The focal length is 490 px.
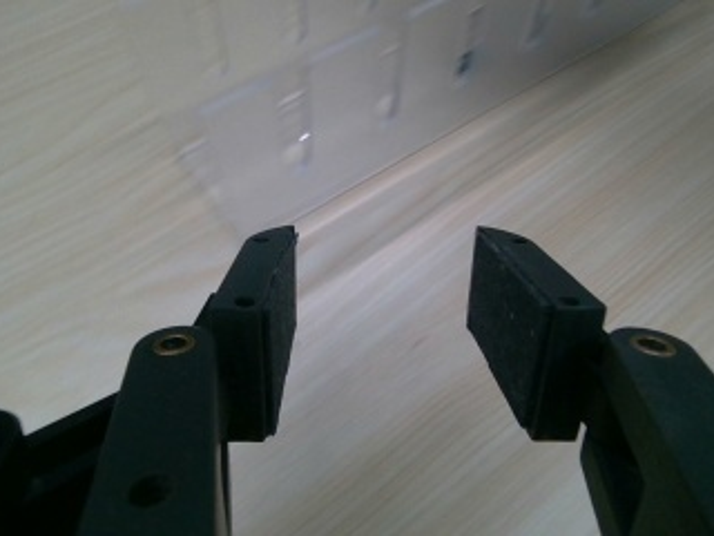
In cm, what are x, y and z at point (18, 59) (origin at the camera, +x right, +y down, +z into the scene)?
(-18.4, -11.3, 25.9)

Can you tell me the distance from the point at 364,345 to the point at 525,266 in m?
0.091

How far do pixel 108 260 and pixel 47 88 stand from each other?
121mm

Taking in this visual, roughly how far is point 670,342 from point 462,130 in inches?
6.57

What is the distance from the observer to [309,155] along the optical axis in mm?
172

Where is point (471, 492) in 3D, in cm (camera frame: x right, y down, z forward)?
(3.4, 6.7, 14.5)

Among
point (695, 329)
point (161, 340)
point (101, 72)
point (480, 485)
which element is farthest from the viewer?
point (101, 72)

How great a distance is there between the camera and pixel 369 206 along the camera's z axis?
202mm

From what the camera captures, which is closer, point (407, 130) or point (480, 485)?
point (480, 485)

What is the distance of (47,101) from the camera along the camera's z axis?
0.791ft

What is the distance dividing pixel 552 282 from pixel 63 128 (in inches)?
9.43

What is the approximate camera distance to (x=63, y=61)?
257mm

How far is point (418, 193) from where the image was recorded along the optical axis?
8.06 inches

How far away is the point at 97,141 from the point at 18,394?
119 mm

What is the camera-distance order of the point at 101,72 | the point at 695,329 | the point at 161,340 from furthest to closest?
the point at 101,72, the point at 695,329, the point at 161,340

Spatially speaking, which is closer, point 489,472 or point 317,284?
point 489,472

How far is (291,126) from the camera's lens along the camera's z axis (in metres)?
0.157

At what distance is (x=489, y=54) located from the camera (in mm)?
195

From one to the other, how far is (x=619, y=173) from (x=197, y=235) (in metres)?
0.180

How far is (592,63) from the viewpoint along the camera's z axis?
245 mm

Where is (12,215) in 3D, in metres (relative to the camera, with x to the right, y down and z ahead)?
(-0.147, -0.022, 0.204)

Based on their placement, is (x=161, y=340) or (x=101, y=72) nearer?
(x=161, y=340)

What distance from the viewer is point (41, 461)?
6.3cm
